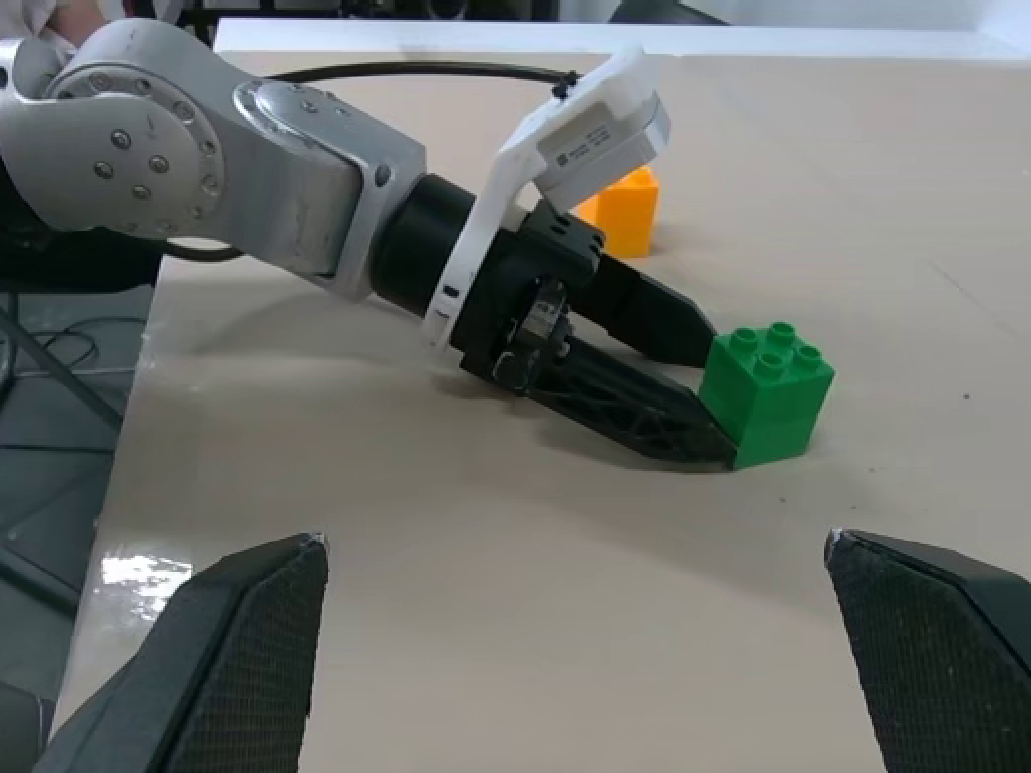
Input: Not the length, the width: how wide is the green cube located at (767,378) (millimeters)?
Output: Approximately 42 millimeters.
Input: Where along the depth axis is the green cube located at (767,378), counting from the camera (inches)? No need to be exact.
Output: Approximately 10 inches.
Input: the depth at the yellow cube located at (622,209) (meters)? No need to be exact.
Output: Approximately 0.36 meters.
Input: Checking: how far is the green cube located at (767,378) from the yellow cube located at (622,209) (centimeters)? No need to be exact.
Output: Approximately 14 centimeters.
